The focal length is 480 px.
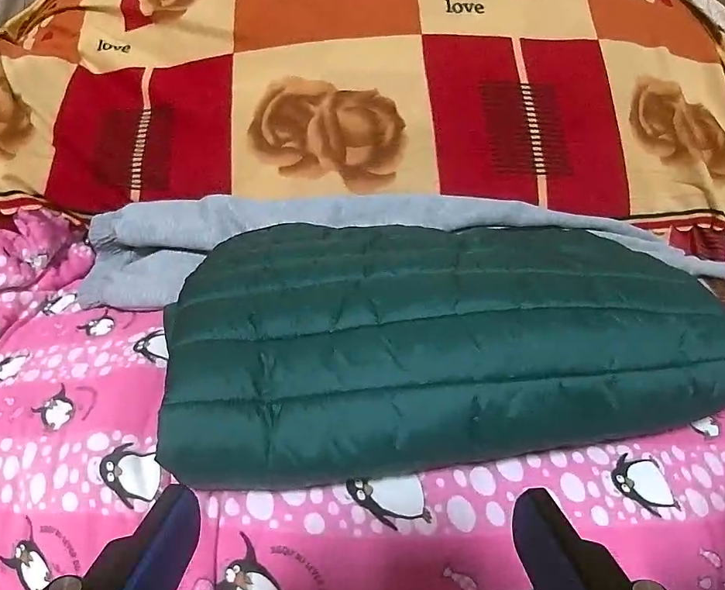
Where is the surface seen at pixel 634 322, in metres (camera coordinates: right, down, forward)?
(0.193, 0.012, 0.300)

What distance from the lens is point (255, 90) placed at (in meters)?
0.616

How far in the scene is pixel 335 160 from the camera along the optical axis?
611mm

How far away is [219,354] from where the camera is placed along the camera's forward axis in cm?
28.9

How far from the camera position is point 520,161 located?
0.606 m

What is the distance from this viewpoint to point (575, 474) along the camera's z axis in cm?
29.3

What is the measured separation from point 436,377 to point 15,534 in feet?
1.031

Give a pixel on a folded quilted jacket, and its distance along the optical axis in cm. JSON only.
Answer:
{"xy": [447, 350], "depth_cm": 28.2}

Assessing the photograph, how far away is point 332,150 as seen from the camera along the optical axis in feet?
2.006

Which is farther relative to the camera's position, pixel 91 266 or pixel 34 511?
pixel 91 266

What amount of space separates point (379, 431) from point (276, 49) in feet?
1.868

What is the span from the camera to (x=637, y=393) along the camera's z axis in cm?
28.2

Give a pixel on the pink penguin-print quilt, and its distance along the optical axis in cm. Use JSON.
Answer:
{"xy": [51, 457], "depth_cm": 29.0}

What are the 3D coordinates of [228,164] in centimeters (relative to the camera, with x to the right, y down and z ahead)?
(-17.8, -18.0, 61.4)

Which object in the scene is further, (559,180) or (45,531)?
(559,180)

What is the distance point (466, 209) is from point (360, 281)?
0.296m

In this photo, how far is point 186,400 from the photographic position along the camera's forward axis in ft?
0.870

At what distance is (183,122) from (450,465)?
1.881 feet

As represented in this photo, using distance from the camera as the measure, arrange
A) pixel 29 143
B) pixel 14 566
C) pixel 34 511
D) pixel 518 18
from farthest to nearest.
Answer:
pixel 518 18, pixel 29 143, pixel 34 511, pixel 14 566
